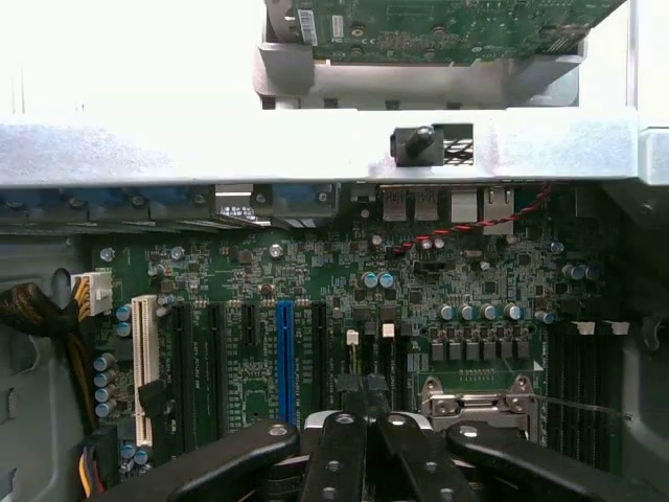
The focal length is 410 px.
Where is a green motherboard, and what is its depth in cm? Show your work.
Pixel: (370, 31)
Endpoints: (301, 32), (587, 32)
Size in pixels = 587 − 301 = 286 px
Physical size ≈ 14.4 cm
Depth = focal length × physical size ÷ size in pixels = 410 × 14.4 ÷ 286 = 20.6 cm
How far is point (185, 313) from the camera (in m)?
0.240
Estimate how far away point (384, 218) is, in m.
0.233
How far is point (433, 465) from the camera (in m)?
0.082
